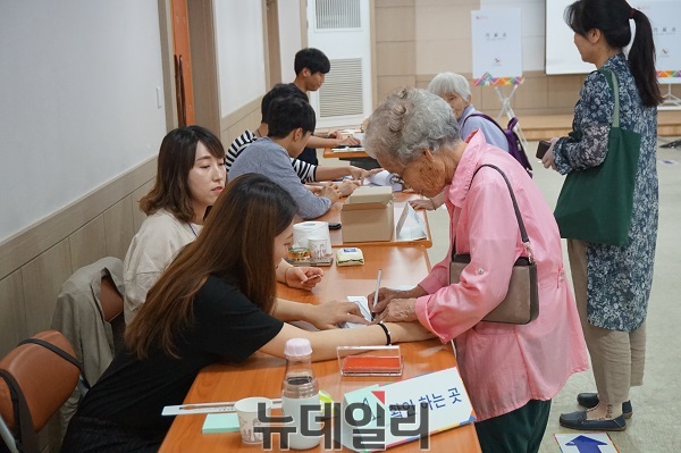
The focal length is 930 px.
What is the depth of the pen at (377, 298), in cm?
254.4
